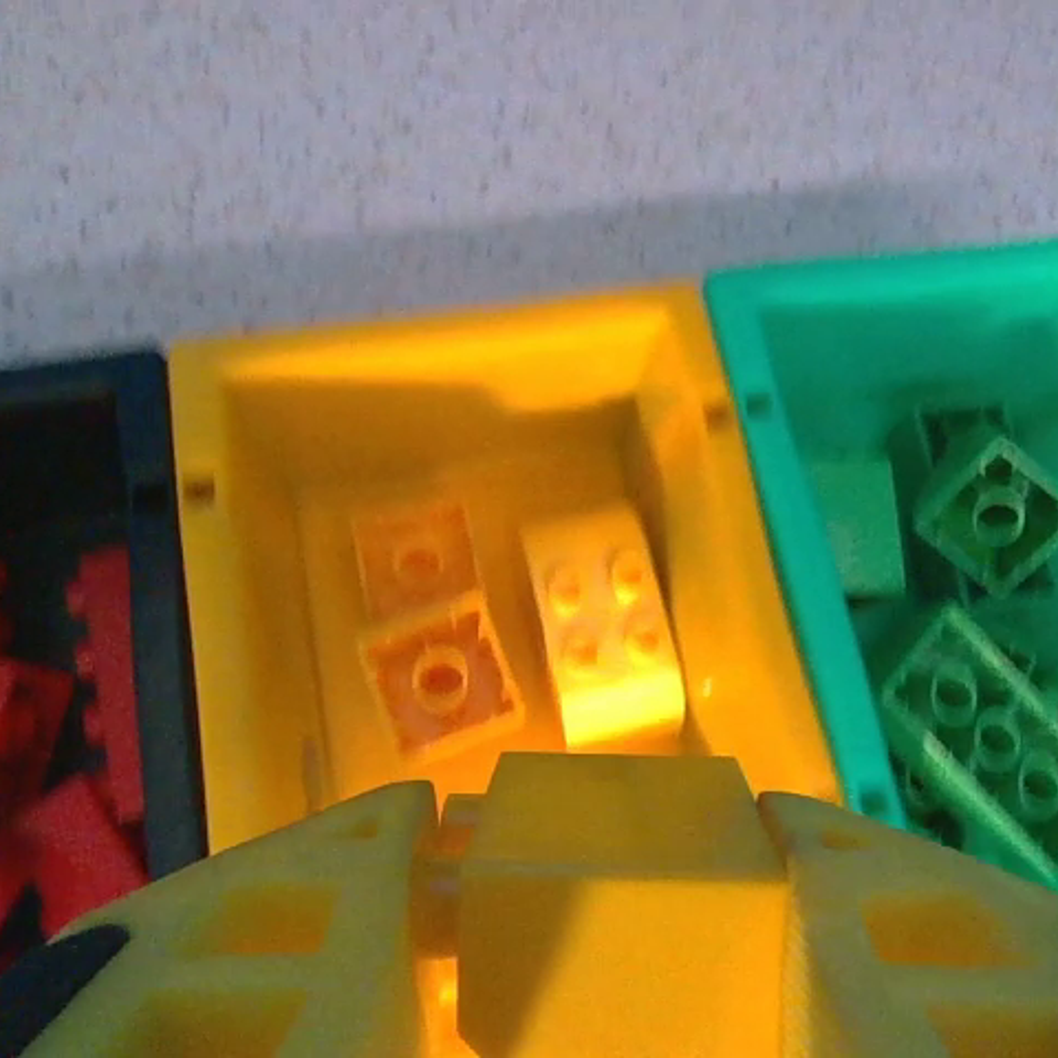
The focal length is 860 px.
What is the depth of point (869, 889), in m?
0.069
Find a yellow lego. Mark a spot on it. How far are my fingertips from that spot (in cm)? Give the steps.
Where the fingertips would meet: at (600, 843), depth ≈ 9.3 cm
Yellow lego: at (600, 849), depth ≈ 7.6 cm
Forward = object depth − fingertip depth = 7.6 − 9.3 = -1.7 cm
Right of the fingertips ≈ 0.0 cm
Down from the fingertips ≈ -0.6 cm
Straight-line distance = √(forward² + right² + down²) = √((-1.7)² + 0.0² + (-0.6)²) = 1.8 cm
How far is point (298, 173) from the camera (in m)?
0.285
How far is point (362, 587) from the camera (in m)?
0.227
